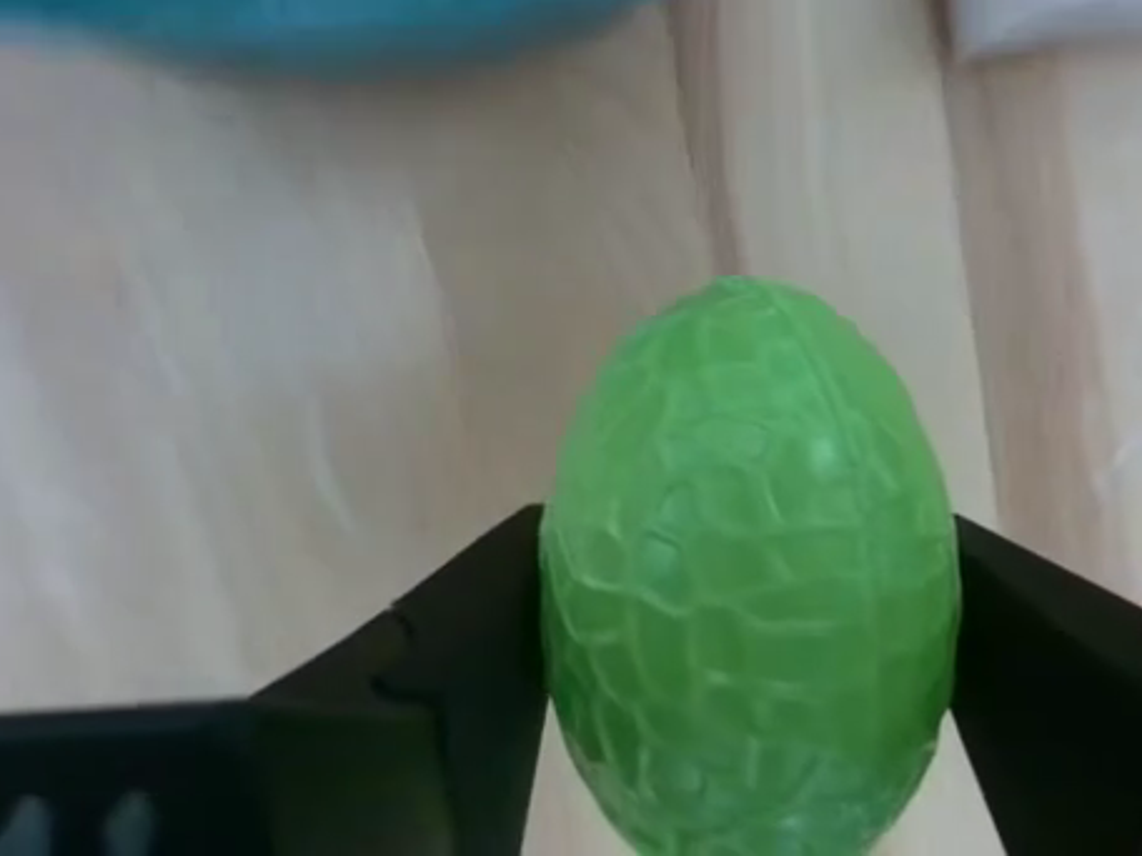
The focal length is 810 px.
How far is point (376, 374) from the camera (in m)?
0.14
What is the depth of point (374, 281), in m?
0.13
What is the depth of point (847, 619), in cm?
7.5
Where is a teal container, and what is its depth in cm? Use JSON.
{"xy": [284, 8], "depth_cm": 11.9}
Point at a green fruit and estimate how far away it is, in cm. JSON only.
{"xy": [752, 571], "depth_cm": 7.5}
